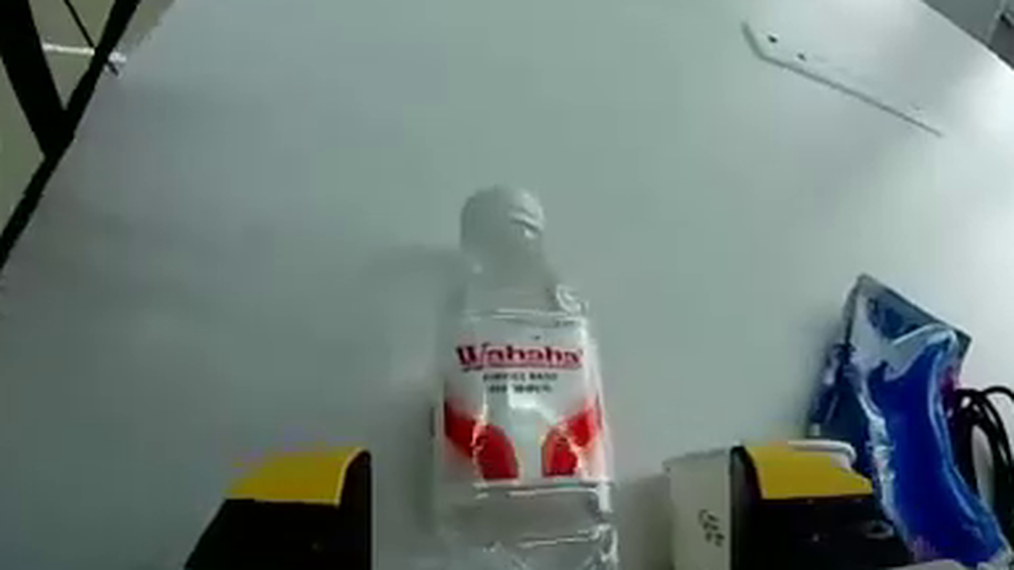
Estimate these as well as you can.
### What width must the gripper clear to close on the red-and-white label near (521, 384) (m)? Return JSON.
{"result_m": 0.044}

